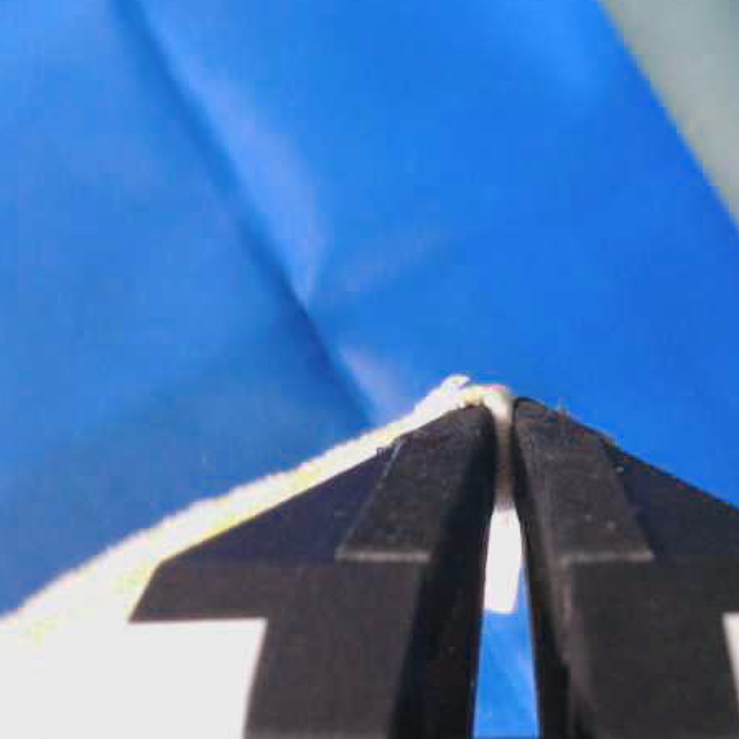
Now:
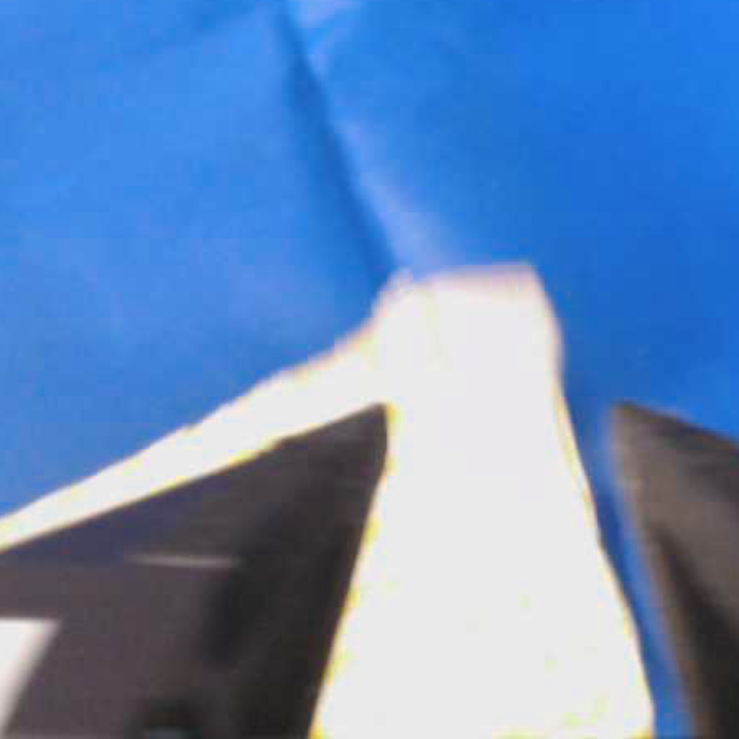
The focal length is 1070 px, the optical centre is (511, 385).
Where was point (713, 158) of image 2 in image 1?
[453, 5]
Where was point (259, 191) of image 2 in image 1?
[81, 81]
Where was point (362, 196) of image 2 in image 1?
[167, 73]
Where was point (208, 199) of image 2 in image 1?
[40, 93]
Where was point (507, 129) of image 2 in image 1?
[280, 6]
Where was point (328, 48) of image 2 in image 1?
out of view
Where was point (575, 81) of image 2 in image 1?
out of view
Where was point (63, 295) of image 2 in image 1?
out of view
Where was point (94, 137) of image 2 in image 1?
out of view
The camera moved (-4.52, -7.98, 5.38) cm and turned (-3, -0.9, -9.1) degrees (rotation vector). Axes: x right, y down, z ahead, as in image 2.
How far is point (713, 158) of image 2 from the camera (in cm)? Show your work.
Match in image 1: (453, 5)
Lens distortion: small
Corrected for the turn = (453, 5) rotated by (3, 0.9, 9.1) degrees = (535, -62)
Parallax in y = -62 - 158 = -220 px
Pixels from centre = -62 - 385 = -447 px
Depth = (focal length × move down - pixels from centre × move ahead) / parallax = (1070 × (-7.98) - (-447) × 5.38) / (-220) = (-8538.6 - (-2404.86)) / (-220) = -6133.74 / (-220) = 27.9 cm
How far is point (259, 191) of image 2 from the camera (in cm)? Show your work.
Match in image 1: (81, 81)
Lens distortion: small
Corrected for the turn = (81, 81) rotated by (3, 0.9, 9.1) degrees = (151, -42)
Parallax in y = -42 - 191 = -233 px
Pixels from centre = -42 - 385 = -427 px
Depth = (focal length × move down - pixels from centre × move ahead) / parallax = (1070 × (-7.98) - (-427) × 5.38) / (-233) = (-8538.6 - (-2297.26)) / (-233) = -6241.34 / (-233) = 26.8 cm
